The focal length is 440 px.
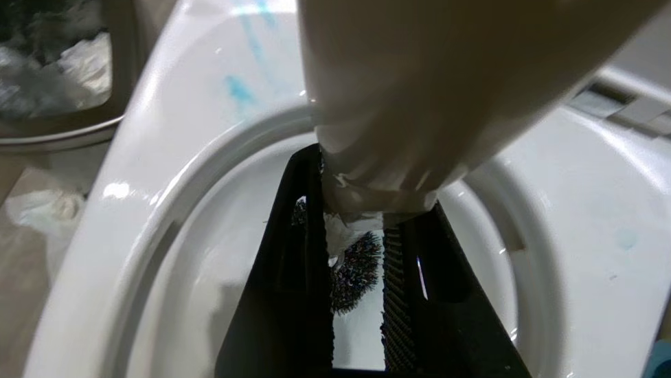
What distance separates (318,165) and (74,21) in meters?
0.556

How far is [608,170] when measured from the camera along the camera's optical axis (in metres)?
0.327

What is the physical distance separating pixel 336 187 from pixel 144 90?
24.2cm

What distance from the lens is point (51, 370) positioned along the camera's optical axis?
25.2cm

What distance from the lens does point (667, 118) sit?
311mm

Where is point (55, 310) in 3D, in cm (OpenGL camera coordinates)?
(-17.1, -7.4, -25.9)

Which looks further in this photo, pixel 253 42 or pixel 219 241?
pixel 219 241

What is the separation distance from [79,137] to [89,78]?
15.2 centimetres

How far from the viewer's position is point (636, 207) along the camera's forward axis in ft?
1.065

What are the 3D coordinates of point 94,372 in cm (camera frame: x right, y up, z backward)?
(-14.4, -10.9, -25.6)

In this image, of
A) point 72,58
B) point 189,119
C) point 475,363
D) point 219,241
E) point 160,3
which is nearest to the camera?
point 475,363

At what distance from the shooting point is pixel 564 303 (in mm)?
310

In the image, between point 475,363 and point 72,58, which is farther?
point 72,58

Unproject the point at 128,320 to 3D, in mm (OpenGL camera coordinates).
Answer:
(-137, -87, -285)

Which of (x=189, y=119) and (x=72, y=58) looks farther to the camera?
(x=72, y=58)

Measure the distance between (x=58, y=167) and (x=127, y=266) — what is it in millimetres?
338

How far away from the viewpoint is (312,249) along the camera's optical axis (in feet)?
0.309

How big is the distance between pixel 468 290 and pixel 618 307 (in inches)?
11.25

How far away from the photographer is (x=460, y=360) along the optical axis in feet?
0.243

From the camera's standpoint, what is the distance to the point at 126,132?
0.940 feet

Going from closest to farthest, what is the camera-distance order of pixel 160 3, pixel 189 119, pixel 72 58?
1. pixel 189 119
2. pixel 72 58
3. pixel 160 3

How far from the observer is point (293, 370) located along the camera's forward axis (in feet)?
0.232

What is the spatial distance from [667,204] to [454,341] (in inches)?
13.03
